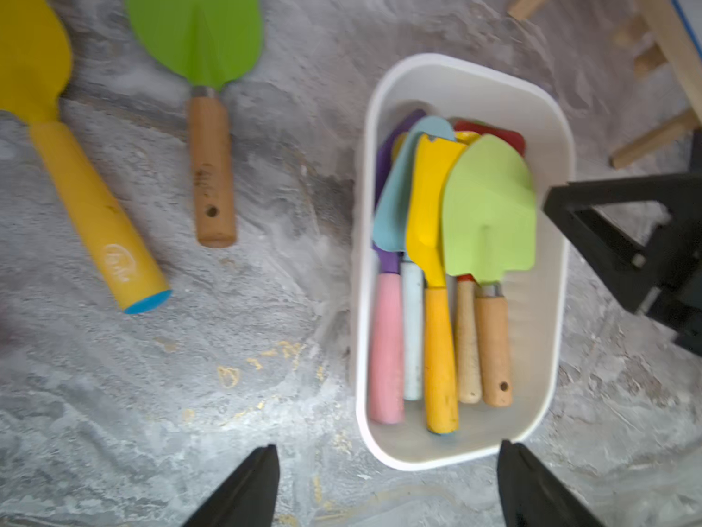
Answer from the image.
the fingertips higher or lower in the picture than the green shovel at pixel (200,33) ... Lower
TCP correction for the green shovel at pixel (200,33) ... Left 0.11 m and up 0.13 m
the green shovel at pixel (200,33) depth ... 0.19 m
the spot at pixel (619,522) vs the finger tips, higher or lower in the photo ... Lower
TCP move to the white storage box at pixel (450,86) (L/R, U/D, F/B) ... Right 0.04 m, up 0.10 m and forward 0.16 m
